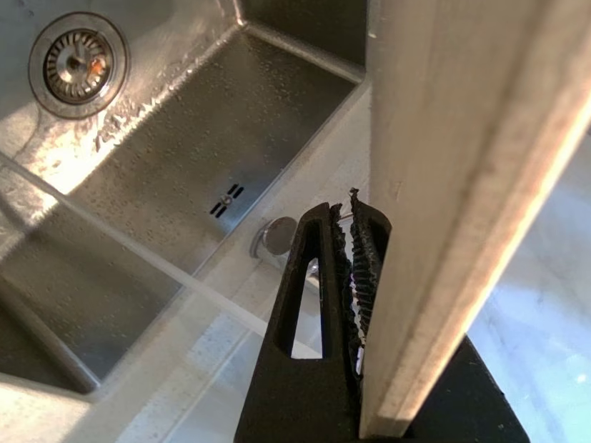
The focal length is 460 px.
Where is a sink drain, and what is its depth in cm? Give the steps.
Location: (78, 64)
Edges: (77, 13), (77, 118)
Size in pixels = 118 − 13 = 105 px
Real size ≈ 11.4 cm
Distance = focal length × real size / size in pixels = 460 × 11.4 / 105 = 49.9 cm
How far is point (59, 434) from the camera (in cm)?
42.2
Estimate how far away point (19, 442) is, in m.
0.380
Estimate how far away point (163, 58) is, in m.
0.586
